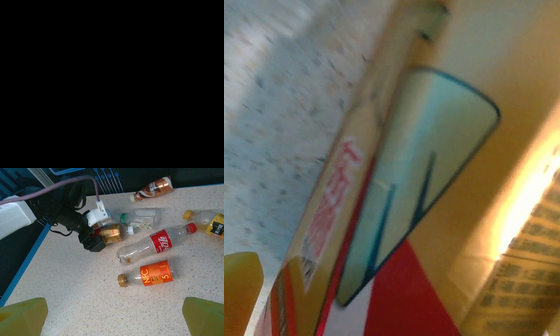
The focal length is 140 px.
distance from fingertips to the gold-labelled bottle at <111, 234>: 0.397 meters
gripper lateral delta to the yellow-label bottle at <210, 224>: Right by 0.254 meters
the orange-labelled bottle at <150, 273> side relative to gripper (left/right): Right
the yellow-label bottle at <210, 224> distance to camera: 0.357 meters
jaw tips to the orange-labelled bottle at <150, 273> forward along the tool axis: 0.228 meters
